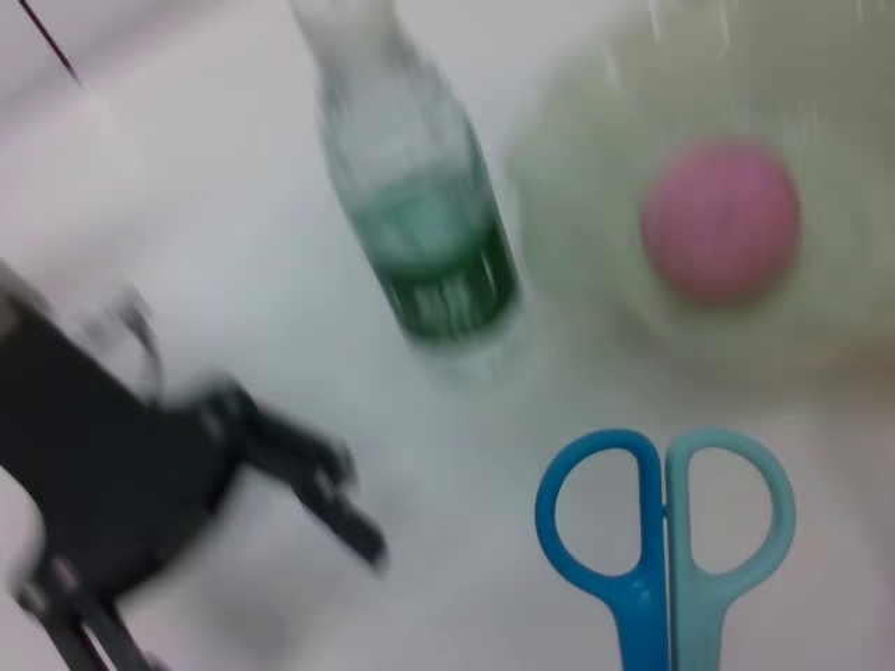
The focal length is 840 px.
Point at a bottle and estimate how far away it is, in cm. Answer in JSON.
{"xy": [427, 238], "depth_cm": 31.8}
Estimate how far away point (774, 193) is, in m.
0.334
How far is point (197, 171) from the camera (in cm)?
52.0
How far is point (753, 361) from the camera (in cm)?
35.1
